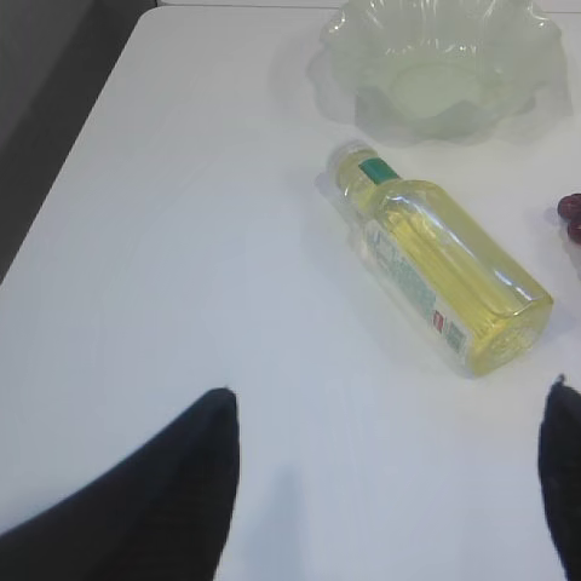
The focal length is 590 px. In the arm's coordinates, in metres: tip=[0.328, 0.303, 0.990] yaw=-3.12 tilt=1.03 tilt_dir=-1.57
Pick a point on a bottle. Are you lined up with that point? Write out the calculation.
Bottle: pixel (481, 303)
Going straight down, the gripper lands: below the picture
Offset right in the picture ≈ 0.063 m
Offset up in the picture ≈ 0.156 m
Picture right, in the arm's axes = (cos(yaw), sin(yaw)) = (cos(-3.12), sin(-3.12)) = (-1.000, -0.022)
Picture up, in the arm's axes = (-sin(yaw), cos(yaw)) = (0.022, -1.000)
Move = offset right × picture right + offset up × picture up = 0.063 × (-1.000, -0.022) + 0.156 × (0.022, -1.000) = (-0.060, -0.157) m
New position = tip + move = (0.328, 0.303) + (-0.060, -0.157) = (0.268, 0.146) m
Length of the move = √((-0.060)² + (-0.157)²) = 0.168 m
Lined up (within 0.02 m)? 0.168 ≥ 0.02, so no
